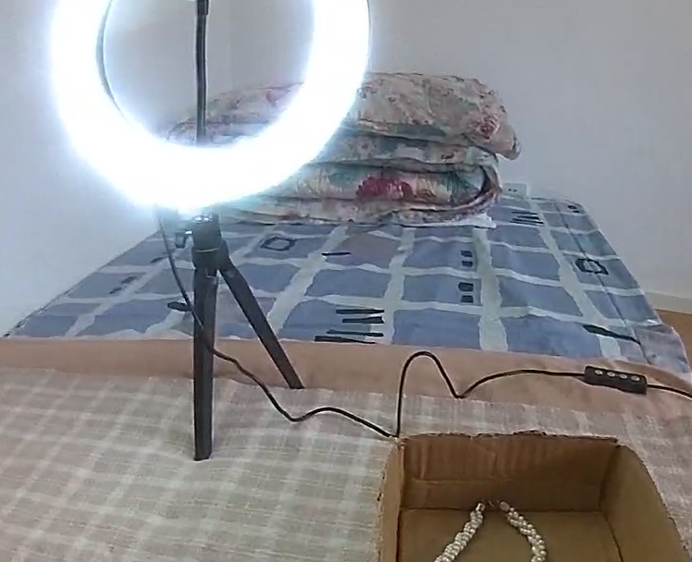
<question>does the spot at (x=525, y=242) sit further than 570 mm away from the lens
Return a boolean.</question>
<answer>True</answer>
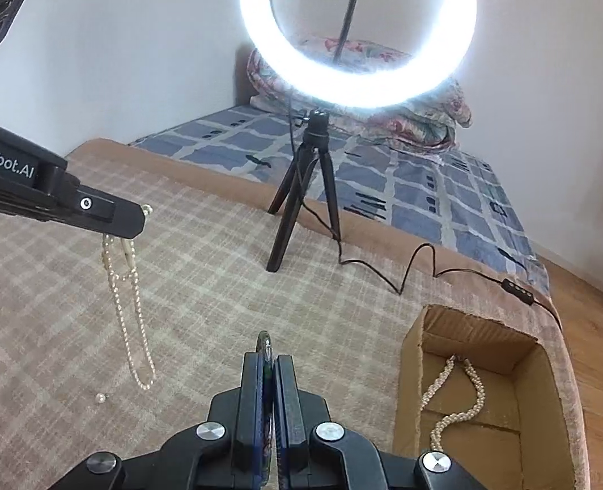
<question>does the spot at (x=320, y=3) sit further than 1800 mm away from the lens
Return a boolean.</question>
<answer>False</answer>
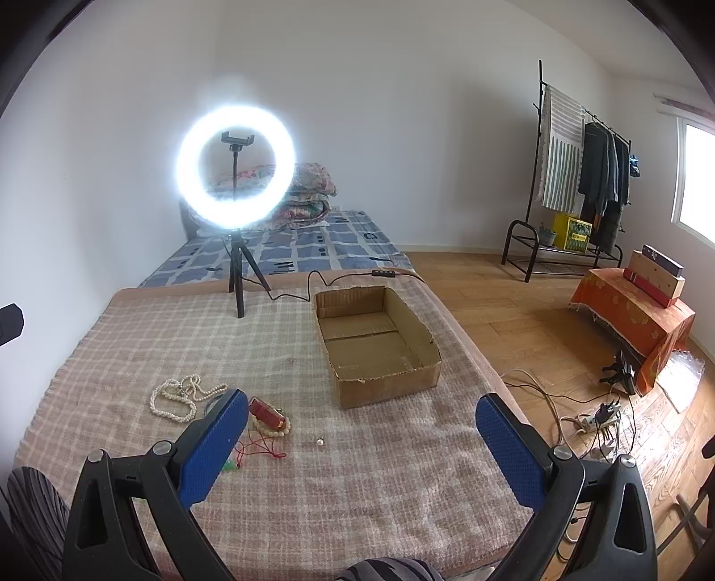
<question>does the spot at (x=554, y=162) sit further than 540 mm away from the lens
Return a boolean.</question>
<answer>True</answer>
